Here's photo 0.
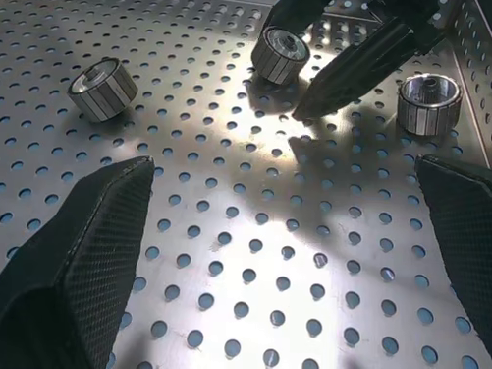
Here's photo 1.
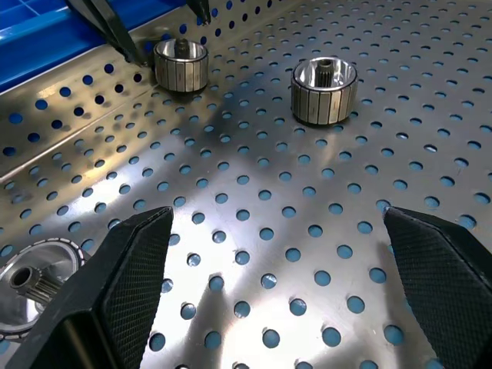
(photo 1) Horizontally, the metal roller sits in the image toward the right.
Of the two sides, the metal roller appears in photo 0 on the left.
